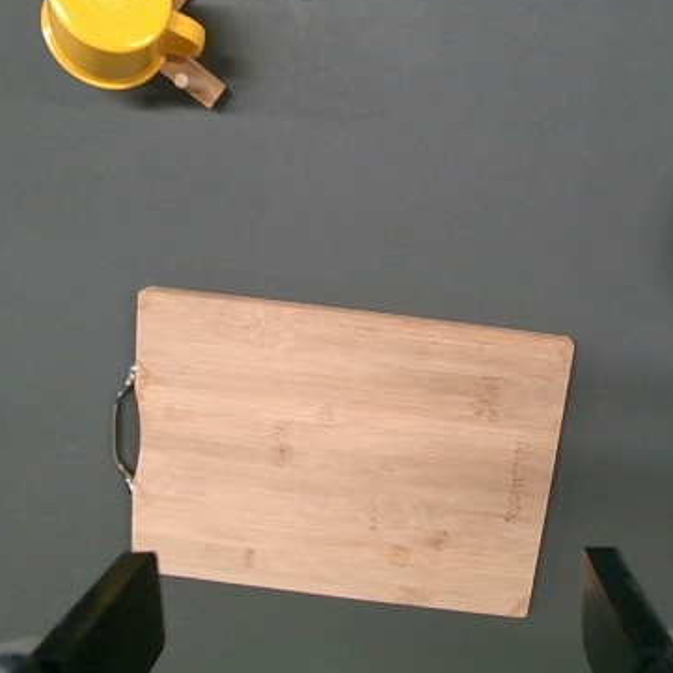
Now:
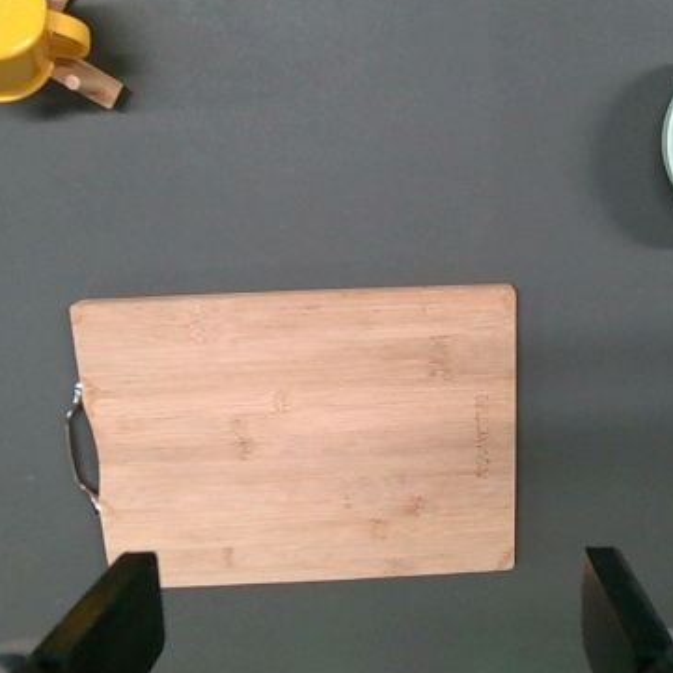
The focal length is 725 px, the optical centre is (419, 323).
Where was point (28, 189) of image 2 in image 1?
[118, 172]
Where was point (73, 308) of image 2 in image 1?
[141, 293]
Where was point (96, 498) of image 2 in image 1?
[131, 479]
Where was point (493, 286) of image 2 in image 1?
[552, 336]
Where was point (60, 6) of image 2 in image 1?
[179, 4]
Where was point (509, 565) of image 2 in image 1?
[522, 613]
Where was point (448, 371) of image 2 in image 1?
[494, 413]
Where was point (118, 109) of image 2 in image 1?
[217, 108]
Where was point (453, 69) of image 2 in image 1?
[549, 119]
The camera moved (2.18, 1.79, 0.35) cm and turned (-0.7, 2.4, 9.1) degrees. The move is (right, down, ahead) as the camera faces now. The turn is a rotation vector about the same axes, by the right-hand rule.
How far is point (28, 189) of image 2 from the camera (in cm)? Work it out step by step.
Same point in image 1: (118, 172)
Lens distortion: small
Corrected for the turn = (118, 172) rotated by (0.7, -2.4, -9.1) degrees = (60, 213)
Parallax in x = 60 - 28 = 32 px
Pixels from centre = 60 - 419 = -359 px
Depth = (focal length × move right - pixels from centre × move ahead) / parallax = (725 × 2.18 - (-359) × 0.35) / 32 = (1580.5 - (-125.65)) / 32 = 1706.15 / 32 = 53.3 cm
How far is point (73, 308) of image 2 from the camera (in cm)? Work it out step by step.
Same point in image 1: (141, 293)
Lens distortion: small
Corrected for the turn = (141, 293) rotated by (0.7, -2.4, -9.1) degrees = (104, 331)
Parallax in x = 104 - 73 = 31 px
Pixels from centre = 104 - 419 = -315 px
Depth = (focal length × move right - pixels from centre × move ahead) / parallax = (725 × 2.18 - (-315) × 0.35) / 31 = (1580.5 - (-110.25)) / 31 = 1690.75 / 31 = 54.5 cm
